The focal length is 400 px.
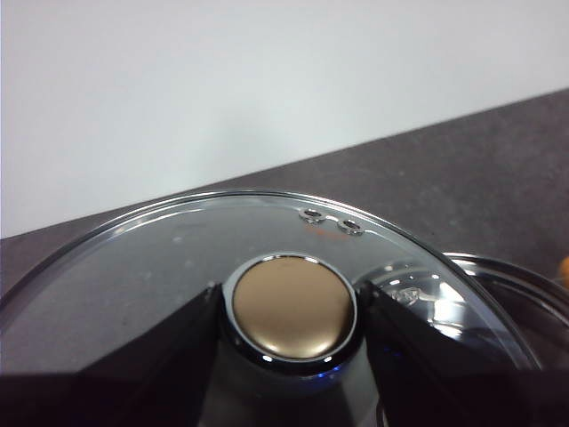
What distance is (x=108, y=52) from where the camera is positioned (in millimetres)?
616

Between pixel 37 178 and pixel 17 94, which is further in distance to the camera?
pixel 37 178

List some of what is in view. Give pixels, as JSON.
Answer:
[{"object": "glass lid", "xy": [160, 259]}]

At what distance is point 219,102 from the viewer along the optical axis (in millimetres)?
709

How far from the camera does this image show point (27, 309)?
0.162 m

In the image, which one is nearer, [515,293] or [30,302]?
[30,302]

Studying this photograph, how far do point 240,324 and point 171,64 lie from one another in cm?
62.5

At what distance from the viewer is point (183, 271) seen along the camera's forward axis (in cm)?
18.0

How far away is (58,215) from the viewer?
77.3 cm

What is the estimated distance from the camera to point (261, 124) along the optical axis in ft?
2.480

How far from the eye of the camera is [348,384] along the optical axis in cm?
13.4

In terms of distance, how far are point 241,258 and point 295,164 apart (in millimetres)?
661

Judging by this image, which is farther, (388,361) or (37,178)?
(37,178)

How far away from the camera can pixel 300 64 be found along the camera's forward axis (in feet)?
2.300

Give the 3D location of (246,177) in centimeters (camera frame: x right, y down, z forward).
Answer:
(-9.1, -7.5, 82.3)

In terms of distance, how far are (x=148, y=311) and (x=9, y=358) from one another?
0.050 m

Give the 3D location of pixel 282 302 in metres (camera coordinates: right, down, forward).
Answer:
(-0.003, 0.027, 0.121)
